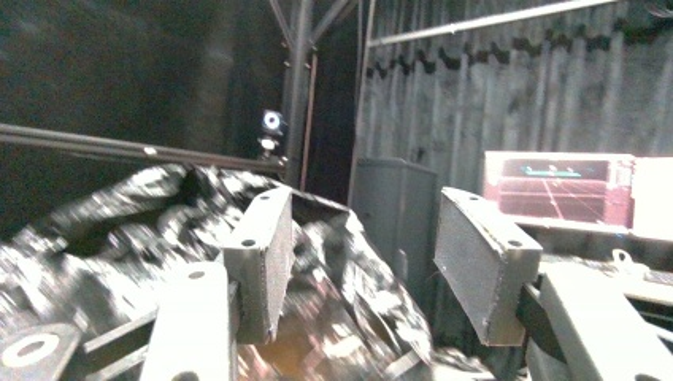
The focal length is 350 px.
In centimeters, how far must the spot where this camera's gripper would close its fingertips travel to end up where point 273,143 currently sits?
146.6

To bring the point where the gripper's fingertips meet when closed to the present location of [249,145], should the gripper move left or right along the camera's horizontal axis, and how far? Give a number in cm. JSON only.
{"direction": "left", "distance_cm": 39.0}

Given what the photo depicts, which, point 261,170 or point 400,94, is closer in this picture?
point 261,170

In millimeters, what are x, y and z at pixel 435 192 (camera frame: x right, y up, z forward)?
(609, -16, 2106)

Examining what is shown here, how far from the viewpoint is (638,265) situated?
1418mm

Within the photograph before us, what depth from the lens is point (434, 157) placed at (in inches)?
86.21

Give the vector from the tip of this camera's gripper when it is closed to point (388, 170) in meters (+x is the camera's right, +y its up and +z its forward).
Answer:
(0.241, 0.101, 1.544)

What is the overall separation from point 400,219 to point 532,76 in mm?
1127

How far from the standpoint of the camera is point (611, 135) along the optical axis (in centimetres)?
166.7

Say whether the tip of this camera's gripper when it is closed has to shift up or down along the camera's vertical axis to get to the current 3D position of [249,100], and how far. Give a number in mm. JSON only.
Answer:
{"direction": "up", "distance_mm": 399}

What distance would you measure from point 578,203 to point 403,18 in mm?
1616

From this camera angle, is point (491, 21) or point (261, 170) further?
point (491, 21)

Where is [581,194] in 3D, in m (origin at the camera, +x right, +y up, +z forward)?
(1.110, -0.019, 1.547)

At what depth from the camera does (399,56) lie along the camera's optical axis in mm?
2397

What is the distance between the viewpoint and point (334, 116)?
5.187 feet

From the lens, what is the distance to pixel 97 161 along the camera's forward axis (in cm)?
98.6

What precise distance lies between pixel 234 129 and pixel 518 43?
1653 mm

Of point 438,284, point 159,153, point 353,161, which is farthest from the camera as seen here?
point 438,284

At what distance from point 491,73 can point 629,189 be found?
94.8cm

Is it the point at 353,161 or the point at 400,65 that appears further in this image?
the point at 400,65

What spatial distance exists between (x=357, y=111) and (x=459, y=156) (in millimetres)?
888

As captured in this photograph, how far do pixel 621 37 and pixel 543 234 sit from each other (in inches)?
40.72

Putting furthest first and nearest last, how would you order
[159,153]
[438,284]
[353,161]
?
[438,284], [353,161], [159,153]

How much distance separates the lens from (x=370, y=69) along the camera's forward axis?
2.531 m

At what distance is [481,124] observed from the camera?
2031 mm

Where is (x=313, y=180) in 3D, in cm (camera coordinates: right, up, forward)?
(-10.6, 4.8, 163.7)

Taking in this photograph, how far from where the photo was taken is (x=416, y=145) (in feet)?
7.445
